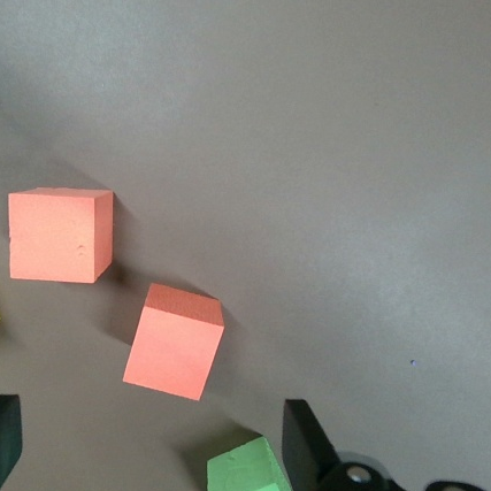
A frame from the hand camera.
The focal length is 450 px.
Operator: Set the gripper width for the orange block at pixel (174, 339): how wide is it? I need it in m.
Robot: 0.060 m
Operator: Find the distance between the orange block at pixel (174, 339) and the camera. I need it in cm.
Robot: 32.0 cm
